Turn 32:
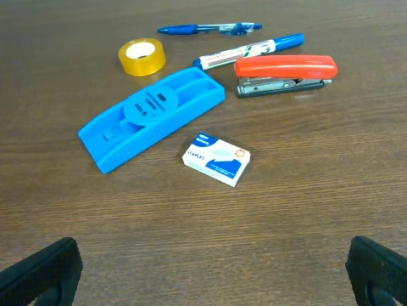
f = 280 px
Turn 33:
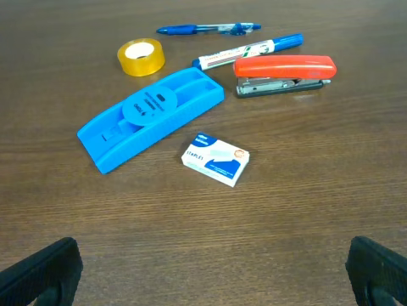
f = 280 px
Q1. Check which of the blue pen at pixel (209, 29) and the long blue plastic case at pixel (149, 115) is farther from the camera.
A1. blue pen

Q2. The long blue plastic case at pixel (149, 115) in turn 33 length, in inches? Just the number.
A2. 5.5

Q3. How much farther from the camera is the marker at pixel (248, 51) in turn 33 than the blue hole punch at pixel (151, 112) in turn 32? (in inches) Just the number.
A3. 2.6

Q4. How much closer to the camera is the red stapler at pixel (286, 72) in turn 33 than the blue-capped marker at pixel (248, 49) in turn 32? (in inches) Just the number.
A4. 2.0

